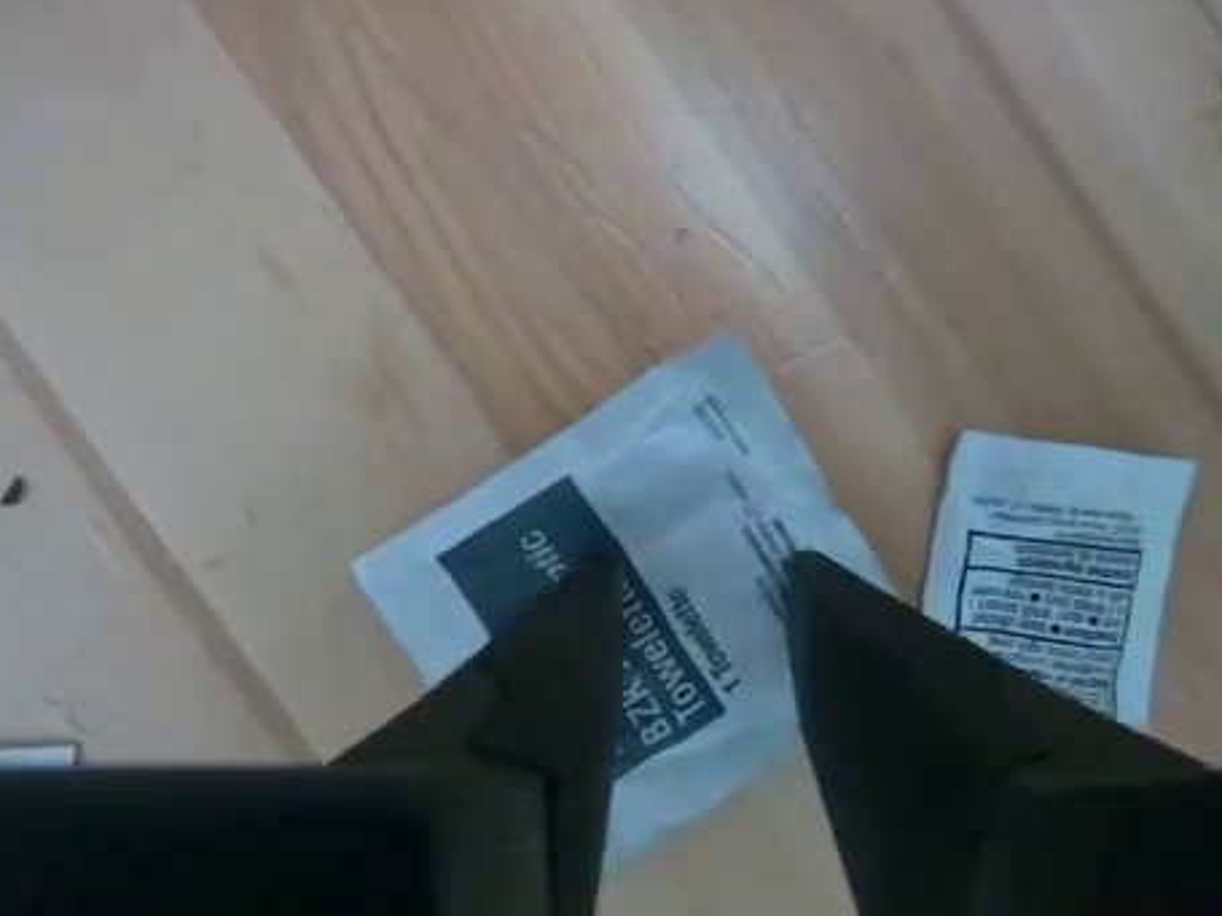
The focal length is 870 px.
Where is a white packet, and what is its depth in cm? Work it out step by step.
Pixel: (672, 484)
Endpoints: (540, 446), (753, 775)
Size in pixels = √((753 − 540)² + (775 − 446)²) = 392 px
Real size ≈ 4.8 cm
Depth = focal length × real size ÷ size in pixels = 870 × 4.8 ÷ 392 = 10.7 cm
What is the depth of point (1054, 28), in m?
0.10
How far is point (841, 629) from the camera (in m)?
0.09
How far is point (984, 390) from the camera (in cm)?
10.4
